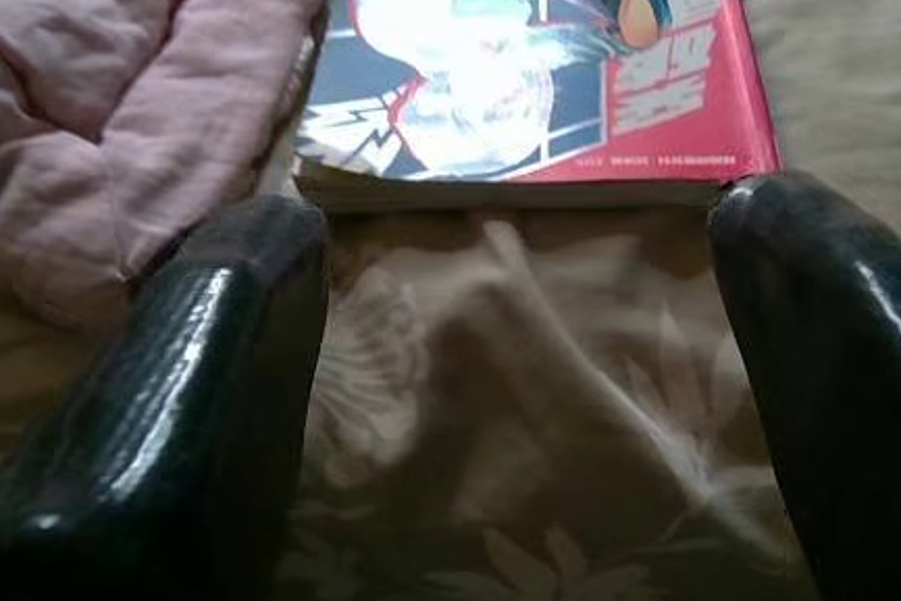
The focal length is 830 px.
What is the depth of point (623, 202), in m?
0.256
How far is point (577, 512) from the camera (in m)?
0.238
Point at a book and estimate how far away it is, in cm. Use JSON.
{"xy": [542, 23], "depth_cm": 29.9}
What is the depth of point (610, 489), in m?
0.235
